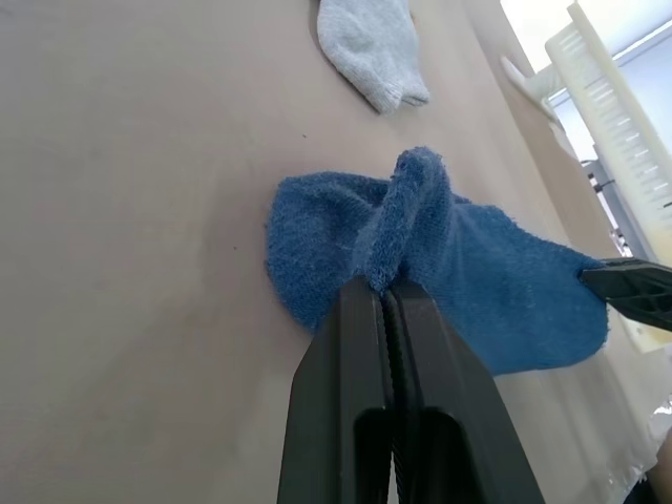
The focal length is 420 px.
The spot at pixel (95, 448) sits 0.08 metres from the camera.
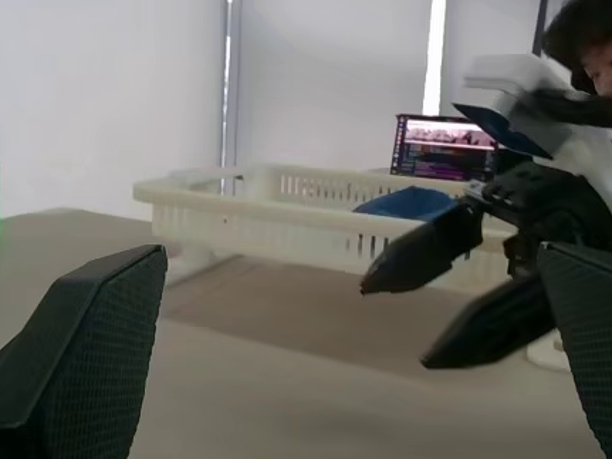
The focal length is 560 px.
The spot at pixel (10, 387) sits 0.06 metres from the camera.
